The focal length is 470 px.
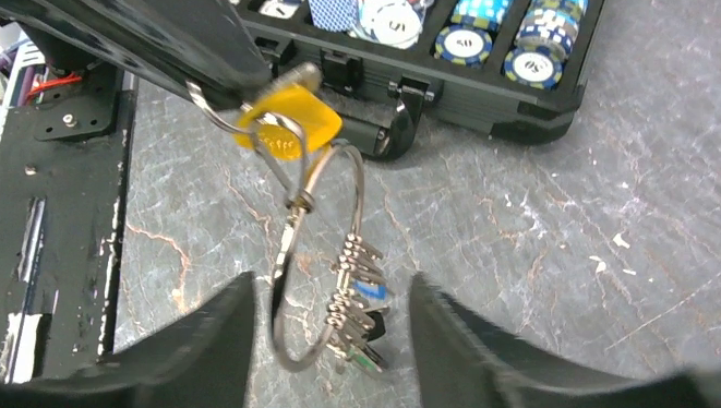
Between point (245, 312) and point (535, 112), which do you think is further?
point (535, 112)

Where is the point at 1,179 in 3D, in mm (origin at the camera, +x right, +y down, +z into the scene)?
(-299, -21, 377)

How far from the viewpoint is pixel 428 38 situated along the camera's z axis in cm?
35.4

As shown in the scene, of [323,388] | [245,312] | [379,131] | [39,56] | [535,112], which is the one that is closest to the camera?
[245,312]

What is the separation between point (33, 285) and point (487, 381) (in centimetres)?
36.5

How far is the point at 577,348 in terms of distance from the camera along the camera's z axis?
0.951 feet

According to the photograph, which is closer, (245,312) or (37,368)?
(245,312)

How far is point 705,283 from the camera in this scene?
307 millimetres

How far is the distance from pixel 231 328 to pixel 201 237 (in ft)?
0.82

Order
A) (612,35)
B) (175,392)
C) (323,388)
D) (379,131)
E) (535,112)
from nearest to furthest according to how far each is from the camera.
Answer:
(175,392) < (323,388) < (535,112) < (379,131) < (612,35)

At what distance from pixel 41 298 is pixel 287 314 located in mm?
181

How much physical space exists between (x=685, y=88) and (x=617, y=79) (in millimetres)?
50

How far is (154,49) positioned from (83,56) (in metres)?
0.40

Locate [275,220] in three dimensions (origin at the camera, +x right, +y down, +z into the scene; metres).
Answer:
(-0.063, 0.013, 0.347)

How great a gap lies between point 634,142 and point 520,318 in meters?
0.17

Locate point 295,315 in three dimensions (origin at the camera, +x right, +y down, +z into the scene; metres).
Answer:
(-0.044, 0.075, 0.309)

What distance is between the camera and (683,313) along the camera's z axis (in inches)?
11.70

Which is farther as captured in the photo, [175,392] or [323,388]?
[323,388]

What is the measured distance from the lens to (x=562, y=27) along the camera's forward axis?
0.34 meters

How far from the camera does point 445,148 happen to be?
372mm

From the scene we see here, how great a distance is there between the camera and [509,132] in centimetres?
34.8

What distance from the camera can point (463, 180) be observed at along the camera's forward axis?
356mm

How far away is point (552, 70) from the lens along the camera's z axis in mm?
337
